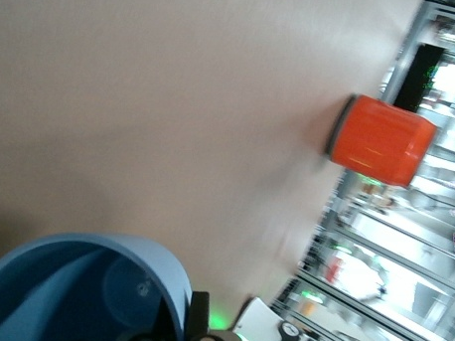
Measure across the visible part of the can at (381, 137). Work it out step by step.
Physical span ≈ 16.9 cm
Edge pixels: (366, 176), (393, 107)
Apparent span = √((393 - 366)² + (176 - 107)²) = 74 px
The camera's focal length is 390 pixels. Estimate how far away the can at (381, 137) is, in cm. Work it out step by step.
Depth = focal length · physical span / apparent span = 390 · 16.9 / 74 = 89.1 cm
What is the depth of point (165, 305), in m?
0.147
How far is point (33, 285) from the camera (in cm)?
16.7
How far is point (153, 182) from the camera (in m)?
0.338
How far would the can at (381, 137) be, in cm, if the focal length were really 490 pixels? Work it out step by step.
Depth = focal length · physical span / apparent span = 490 · 16.9 / 74 = 111.9 cm
